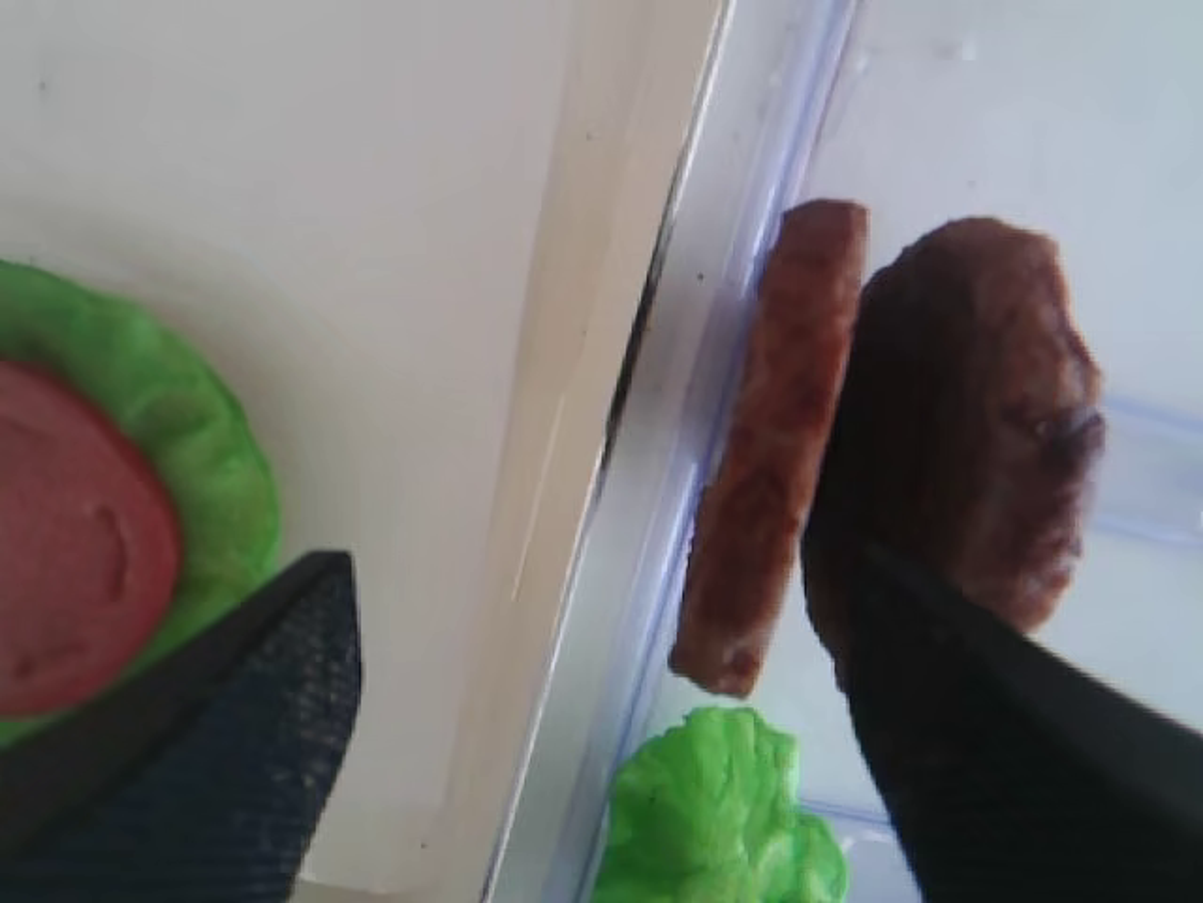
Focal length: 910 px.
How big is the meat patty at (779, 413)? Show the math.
True size: about 8.0 cm
Edges: (704, 687), (838, 201)
Size in the image = sqrt((838 - 704)^2 + (687 - 201)^2) = 504 px
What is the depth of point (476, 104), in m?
0.198
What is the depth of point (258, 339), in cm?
21.0
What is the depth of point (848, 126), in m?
0.205
